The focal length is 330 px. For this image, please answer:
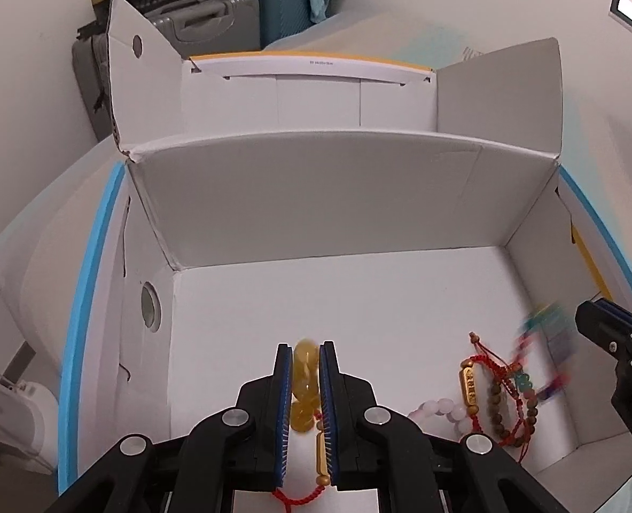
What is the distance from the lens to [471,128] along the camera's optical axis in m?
0.343

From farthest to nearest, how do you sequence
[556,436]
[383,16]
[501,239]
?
[383,16]
[501,239]
[556,436]

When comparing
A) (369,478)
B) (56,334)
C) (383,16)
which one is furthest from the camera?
(383,16)

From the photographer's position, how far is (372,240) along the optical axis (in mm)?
270

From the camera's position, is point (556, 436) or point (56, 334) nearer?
point (556, 436)

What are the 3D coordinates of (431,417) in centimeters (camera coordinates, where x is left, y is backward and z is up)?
(-8.3, -20.1, -11.2)

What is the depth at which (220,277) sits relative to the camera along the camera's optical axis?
257 mm

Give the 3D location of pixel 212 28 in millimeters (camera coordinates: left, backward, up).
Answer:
(228, -595, 532)

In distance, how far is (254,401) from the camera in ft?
0.265

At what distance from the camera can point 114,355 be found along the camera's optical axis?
12.7 centimetres

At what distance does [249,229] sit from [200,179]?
0.058 meters

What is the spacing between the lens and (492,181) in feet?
0.763

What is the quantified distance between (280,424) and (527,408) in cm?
23.6

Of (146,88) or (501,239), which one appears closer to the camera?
(146,88)

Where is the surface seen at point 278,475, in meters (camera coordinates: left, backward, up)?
(0.008, -0.057, -0.046)

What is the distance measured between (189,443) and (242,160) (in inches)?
6.44

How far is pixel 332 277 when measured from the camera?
0.266 meters

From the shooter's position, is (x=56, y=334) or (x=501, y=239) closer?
(x=56, y=334)

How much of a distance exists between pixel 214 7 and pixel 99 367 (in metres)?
0.802

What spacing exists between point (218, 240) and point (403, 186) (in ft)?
0.462

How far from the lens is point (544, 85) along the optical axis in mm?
219

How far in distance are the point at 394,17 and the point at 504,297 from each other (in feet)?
3.496

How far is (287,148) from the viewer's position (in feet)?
0.618
